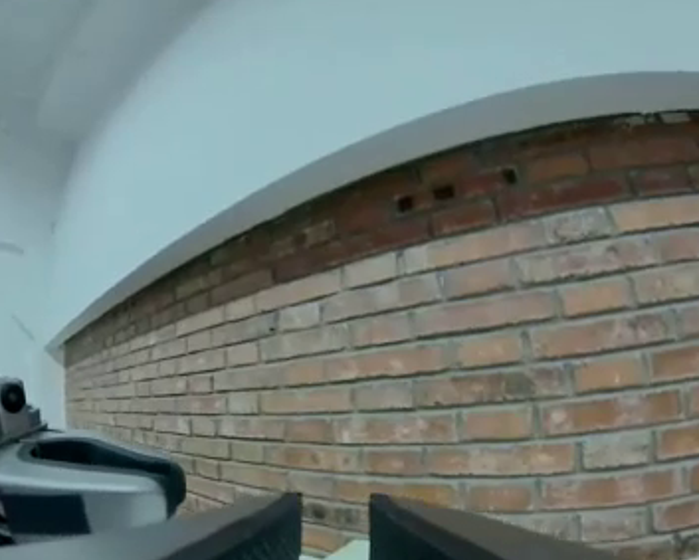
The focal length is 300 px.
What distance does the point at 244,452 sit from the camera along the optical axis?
61.4 centimetres

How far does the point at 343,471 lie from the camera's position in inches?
19.48

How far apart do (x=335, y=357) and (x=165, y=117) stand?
106.0cm

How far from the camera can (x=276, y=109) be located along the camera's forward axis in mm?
632

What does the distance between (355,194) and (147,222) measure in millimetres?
634

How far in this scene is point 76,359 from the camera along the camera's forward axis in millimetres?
1380

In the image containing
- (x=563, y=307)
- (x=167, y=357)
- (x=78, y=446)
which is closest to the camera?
(x=78, y=446)

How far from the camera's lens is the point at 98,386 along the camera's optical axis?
112.8cm

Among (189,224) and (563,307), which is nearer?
(563,307)

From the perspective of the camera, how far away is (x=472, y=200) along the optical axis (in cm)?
53.4

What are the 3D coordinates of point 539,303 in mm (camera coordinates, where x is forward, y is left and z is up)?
(436, -301, -26)

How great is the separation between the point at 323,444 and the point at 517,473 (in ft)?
1.186

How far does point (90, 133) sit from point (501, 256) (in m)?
2.729

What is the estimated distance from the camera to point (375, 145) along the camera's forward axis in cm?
51.4

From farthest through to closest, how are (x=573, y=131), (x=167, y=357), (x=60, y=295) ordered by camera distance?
(x=60, y=295)
(x=167, y=357)
(x=573, y=131)

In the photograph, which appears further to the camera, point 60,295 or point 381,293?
point 60,295

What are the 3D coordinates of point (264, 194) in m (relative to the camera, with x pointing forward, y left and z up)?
(0.602, 0.169, 0.177)

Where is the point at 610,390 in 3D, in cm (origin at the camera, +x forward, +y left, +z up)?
(34.8, -39.6, -14.2)

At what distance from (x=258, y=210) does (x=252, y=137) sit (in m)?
0.168

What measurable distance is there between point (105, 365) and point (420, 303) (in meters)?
1.427

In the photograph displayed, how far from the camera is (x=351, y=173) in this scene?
1.895ft

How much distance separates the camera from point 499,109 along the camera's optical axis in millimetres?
439

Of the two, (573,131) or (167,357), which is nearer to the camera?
(573,131)
